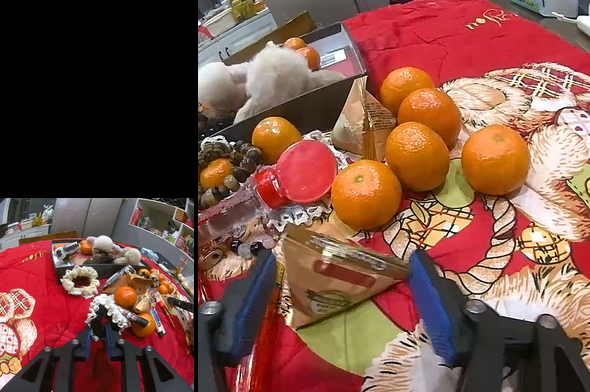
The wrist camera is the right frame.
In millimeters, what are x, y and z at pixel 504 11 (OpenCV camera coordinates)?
(192, -282, 323)

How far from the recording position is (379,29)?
1.153ft

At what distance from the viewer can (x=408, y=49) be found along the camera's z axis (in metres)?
0.284

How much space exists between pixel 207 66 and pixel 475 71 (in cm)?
28.2

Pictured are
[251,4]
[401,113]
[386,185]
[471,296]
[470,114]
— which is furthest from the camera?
[251,4]

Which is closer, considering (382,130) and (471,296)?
(471,296)

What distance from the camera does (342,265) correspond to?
3.88 inches

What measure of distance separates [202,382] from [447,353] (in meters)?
0.066

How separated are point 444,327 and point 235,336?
0.062 meters

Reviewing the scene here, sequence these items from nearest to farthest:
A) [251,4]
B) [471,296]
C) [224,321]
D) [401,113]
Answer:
[224,321] → [471,296] → [401,113] → [251,4]

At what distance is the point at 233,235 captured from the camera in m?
0.148

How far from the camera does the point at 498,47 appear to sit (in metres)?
0.248

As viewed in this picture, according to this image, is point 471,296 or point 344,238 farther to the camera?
point 344,238

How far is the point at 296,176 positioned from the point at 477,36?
277mm

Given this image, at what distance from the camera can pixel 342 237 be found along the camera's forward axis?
0.471ft

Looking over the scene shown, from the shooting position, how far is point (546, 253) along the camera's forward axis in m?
0.114

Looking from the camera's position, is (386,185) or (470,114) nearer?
(386,185)

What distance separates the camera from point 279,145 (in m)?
0.164

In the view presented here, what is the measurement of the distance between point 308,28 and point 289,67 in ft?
2.117

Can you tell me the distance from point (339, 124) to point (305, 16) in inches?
28.03

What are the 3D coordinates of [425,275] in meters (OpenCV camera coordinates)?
(0.013, 0.031, 0.101)

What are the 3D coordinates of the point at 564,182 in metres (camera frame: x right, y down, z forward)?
(0.102, -0.007, 0.134)

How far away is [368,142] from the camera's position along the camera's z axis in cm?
16.3
